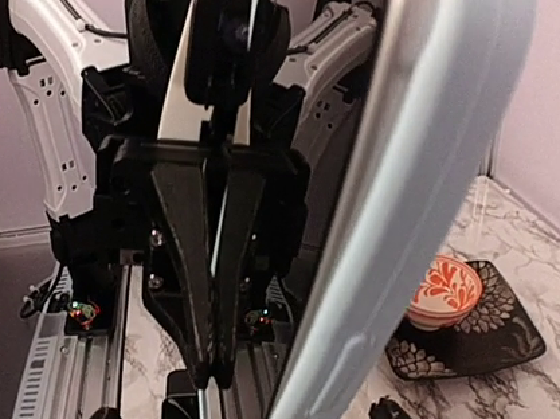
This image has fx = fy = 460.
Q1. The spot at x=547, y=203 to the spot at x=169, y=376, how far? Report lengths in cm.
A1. 71.3 centimeters

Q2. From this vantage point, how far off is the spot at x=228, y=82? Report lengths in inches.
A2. 6.2 inches

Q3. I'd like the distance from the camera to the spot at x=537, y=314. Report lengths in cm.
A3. 54.6 centimeters

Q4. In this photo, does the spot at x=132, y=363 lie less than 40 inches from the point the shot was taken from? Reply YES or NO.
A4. YES

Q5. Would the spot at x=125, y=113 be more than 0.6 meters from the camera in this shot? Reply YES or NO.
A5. NO

